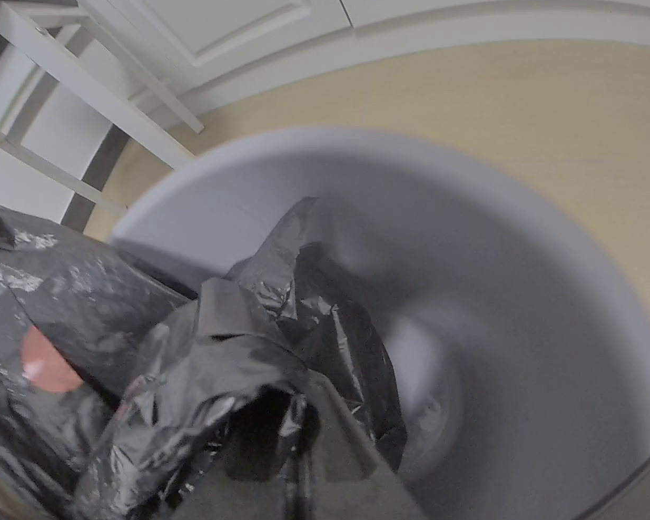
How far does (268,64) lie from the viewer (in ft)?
1.535

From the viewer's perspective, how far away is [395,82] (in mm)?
395

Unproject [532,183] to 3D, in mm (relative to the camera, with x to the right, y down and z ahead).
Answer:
(237, -80, 264)

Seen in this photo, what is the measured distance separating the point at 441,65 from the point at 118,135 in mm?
1128

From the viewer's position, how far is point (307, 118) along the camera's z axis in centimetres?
45.1

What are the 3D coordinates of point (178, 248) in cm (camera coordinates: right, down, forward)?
(-7.1, -0.4, 12.1)

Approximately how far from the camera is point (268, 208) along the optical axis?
0.356 ft

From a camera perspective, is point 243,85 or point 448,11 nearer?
point 448,11

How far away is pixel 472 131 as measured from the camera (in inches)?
12.35

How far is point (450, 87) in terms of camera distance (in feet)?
1.145

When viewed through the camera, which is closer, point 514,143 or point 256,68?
point 514,143

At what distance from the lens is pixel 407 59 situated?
40.1 centimetres

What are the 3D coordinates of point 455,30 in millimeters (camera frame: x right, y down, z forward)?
(227, -365, 337)

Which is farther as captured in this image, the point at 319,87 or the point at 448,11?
the point at 319,87

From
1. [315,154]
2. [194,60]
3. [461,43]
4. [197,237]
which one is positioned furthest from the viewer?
[194,60]

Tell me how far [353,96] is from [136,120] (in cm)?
34.7

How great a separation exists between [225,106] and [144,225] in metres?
0.645

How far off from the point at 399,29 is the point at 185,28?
40.8 centimetres

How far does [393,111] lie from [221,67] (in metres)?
0.387

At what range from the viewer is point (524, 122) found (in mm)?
286

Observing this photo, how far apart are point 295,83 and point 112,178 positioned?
2.554 feet

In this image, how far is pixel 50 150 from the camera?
0.608 meters

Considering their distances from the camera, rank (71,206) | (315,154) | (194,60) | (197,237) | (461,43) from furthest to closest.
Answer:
(71,206)
(194,60)
(461,43)
(197,237)
(315,154)
